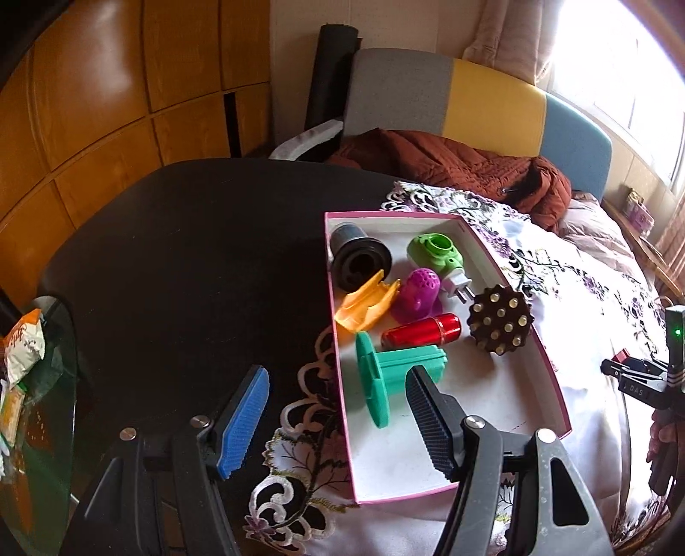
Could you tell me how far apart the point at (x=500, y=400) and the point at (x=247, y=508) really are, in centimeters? About 22.2 centimeters
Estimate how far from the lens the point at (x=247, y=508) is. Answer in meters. About 0.137 meters
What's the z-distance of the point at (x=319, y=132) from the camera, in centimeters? About 73.2 centimeters
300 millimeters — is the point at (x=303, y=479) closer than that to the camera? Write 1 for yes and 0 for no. 1
